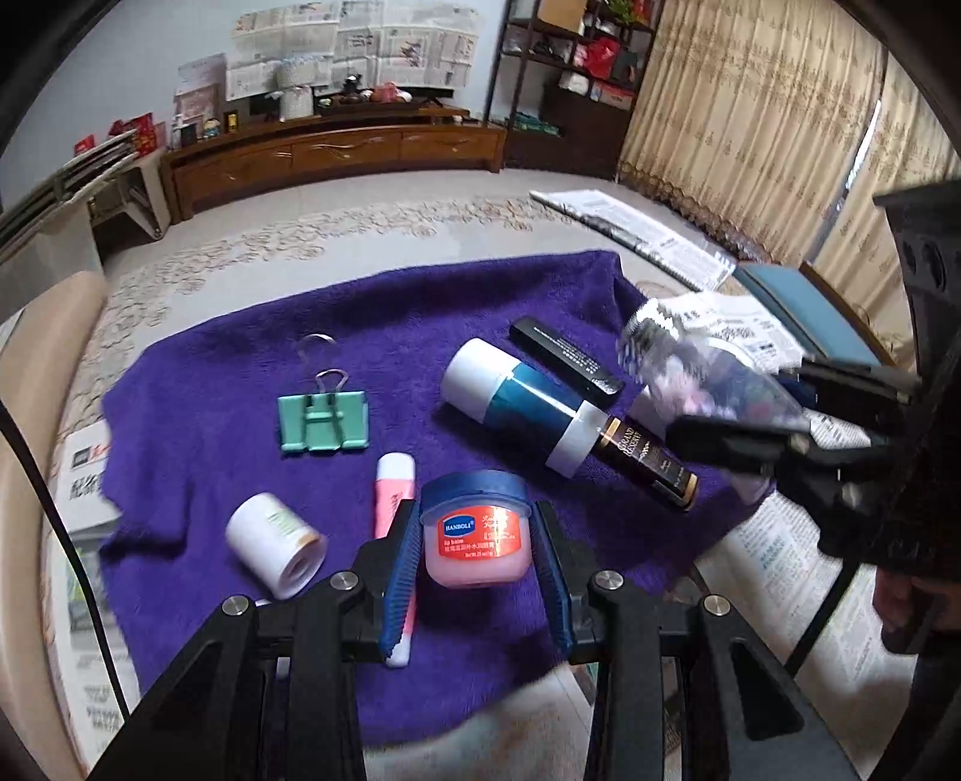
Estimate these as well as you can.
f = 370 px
How wide does the hand have to open to take the lip balm jar at (475, 516)?
(A) 32 millimeters (B) 21 millimeters
Answer: (A) 32 millimeters
How wide does the hand have to open to take the small white cap at (475, 372)?
(A) 25 millimeters (B) 40 millimeters
Answer: (A) 25 millimeters
What depth would a depth sensor at the camera report for the lip balm jar at (475, 516)?
(A) 107 millimeters (B) 188 millimeters (C) 582 millimeters (D) 331 millimeters
Answer: (A) 107 millimeters
